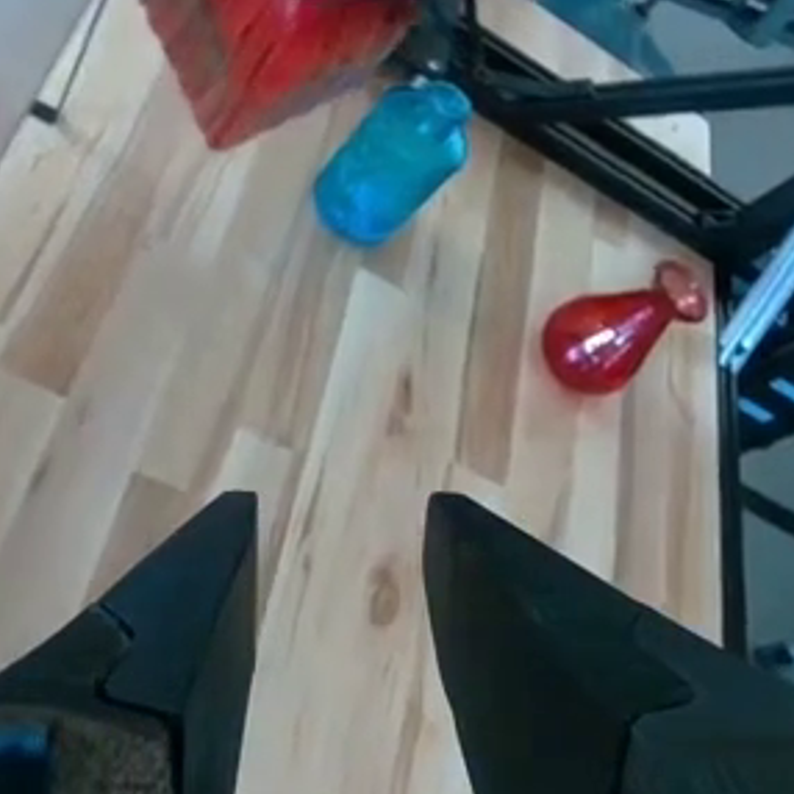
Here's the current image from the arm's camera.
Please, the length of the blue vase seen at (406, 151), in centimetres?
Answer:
Best guess, 12 cm.
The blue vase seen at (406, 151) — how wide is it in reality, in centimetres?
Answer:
Just about 6 cm.
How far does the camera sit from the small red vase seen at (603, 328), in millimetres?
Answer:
Around 586 mm.
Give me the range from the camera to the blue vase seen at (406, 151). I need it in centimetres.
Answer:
The camera is 52 cm from the blue vase seen at (406, 151).
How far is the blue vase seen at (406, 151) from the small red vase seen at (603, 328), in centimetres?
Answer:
Around 18 cm, point to point.
